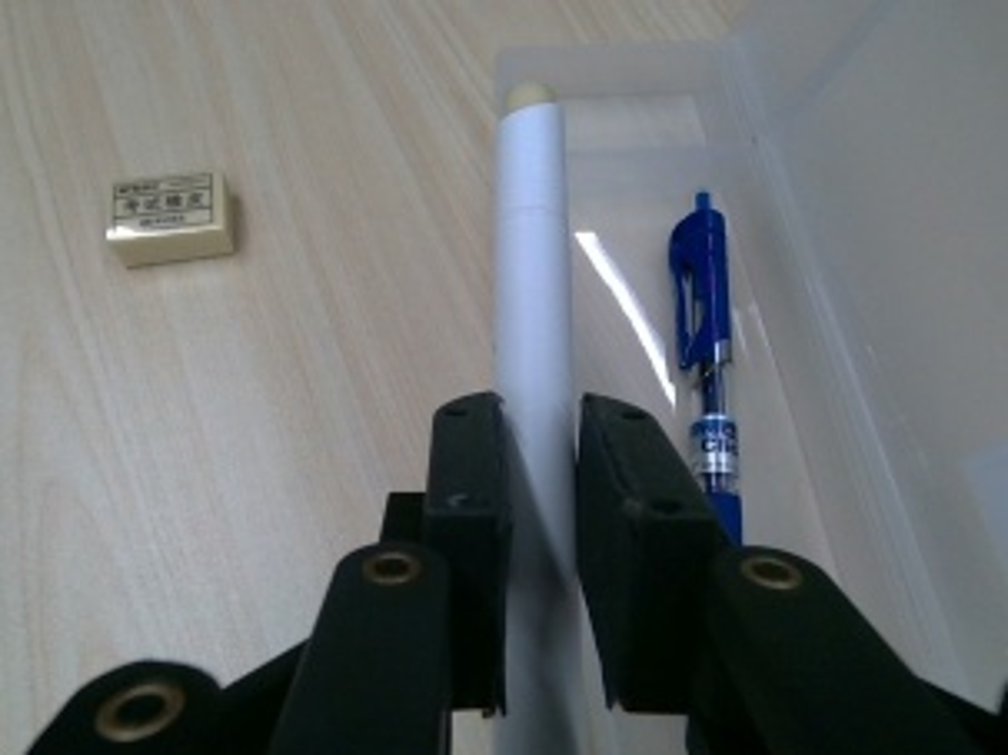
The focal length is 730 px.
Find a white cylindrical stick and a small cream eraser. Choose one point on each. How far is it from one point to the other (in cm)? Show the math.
White cylindrical stick: pixel (533, 284), depth ≈ 9.5 cm
Small cream eraser: pixel (174, 217), depth ≈ 20.0 cm
Gap across the image ≈ 9.6 cm
Depth gap = 20.0 − 9.5 = 10.5 cm
Total distance = √(gap across the image² + depth gap²) = √(9.6² + 10.5²) = 14.2 cm
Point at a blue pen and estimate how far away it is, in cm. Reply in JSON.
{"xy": [703, 334], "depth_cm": 19.5}
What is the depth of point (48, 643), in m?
0.17
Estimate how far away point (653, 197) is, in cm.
22.5
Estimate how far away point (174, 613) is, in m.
0.17
